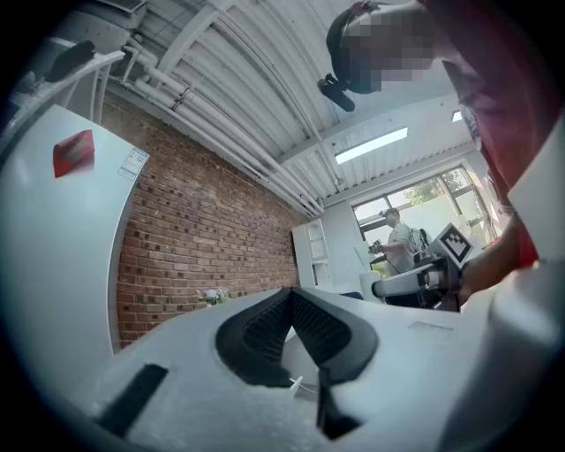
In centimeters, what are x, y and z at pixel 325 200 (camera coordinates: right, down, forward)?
(108.5, -63.5, 342.8)

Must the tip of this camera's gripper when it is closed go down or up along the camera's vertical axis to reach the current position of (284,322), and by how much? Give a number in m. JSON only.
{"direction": "down", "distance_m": 0.025}

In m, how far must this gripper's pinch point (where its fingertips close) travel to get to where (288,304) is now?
0.02

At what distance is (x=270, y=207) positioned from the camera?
2.15 metres

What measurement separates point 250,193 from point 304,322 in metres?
1.88

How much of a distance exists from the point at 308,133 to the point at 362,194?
212.0 cm

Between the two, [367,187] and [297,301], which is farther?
[367,187]

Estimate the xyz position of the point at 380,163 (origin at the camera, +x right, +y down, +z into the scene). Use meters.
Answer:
(2.089, -1.335, 2.405)

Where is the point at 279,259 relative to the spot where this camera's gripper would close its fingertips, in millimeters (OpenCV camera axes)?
(-81, 463, 1796)

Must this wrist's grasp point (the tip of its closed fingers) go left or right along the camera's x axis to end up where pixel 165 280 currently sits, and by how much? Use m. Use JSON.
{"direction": "left", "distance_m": 0.831}

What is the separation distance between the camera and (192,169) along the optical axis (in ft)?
3.70

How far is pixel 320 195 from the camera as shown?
334.4 centimetres

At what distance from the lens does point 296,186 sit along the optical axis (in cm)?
229.7

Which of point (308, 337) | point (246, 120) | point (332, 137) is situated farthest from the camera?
point (332, 137)

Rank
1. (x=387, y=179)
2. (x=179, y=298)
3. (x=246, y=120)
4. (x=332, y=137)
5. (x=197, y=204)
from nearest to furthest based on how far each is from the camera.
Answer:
(x=179, y=298) → (x=197, y=204) → (x=246, y=120) → (x=332, y=137) → (x=387, y=179)

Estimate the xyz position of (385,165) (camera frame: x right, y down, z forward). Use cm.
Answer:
(228.0, -134.1, 245.1)

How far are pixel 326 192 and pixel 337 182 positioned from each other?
3.329 feet

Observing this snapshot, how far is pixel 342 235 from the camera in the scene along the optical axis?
9.966 ft

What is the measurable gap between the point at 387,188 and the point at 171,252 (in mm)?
3988

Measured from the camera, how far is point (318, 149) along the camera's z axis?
206.3 centimetres

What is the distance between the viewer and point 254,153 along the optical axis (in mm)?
1785

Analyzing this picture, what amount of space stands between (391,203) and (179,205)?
13.447ft

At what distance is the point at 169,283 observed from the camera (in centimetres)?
72.0

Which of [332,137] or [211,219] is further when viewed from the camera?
[332,137]

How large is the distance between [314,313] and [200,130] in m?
1.69

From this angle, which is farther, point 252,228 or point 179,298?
point 252,228

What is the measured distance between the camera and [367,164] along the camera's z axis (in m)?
2.42
